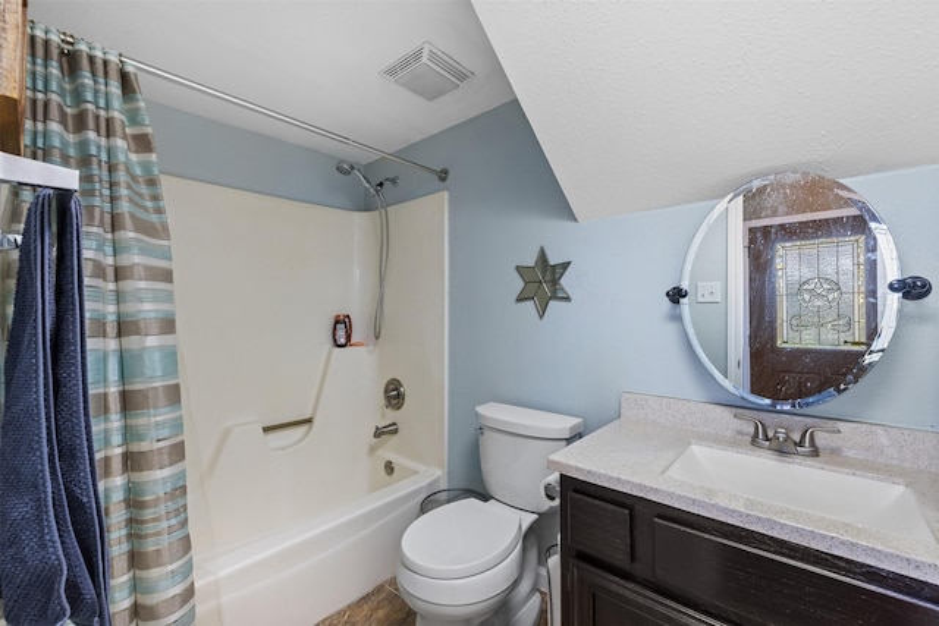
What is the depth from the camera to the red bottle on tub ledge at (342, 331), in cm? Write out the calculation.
Edge pixels: (342, 313), (342, 348)
Real size across the view ≈ 19.9 cm
Apparent size = 348 − 313 = 35 px
Focal length ≈ 410 px
Distance = focal length × real size / apparent size = 410 × 19.9 / 35 = 233.1 cm
